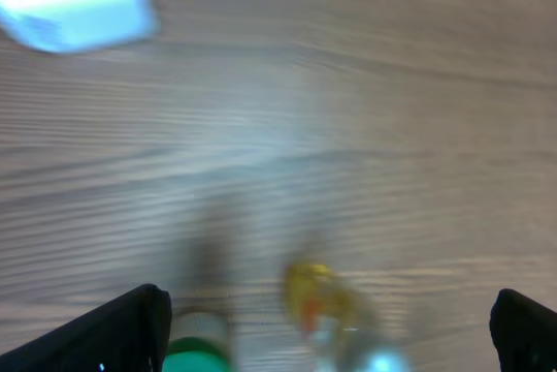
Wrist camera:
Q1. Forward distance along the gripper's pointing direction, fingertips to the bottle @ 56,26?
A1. 194 mm

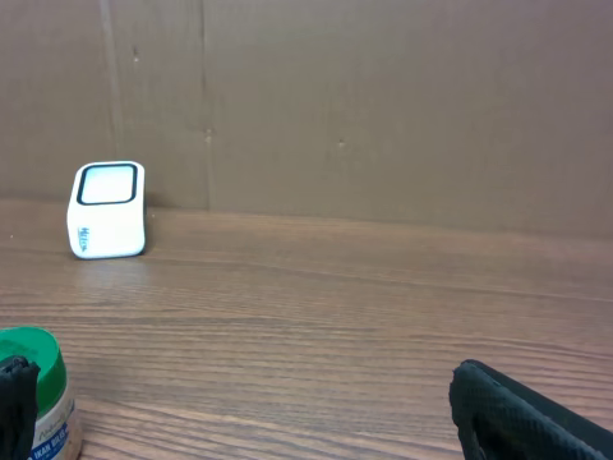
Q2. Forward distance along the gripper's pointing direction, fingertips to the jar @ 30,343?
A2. 130 mm

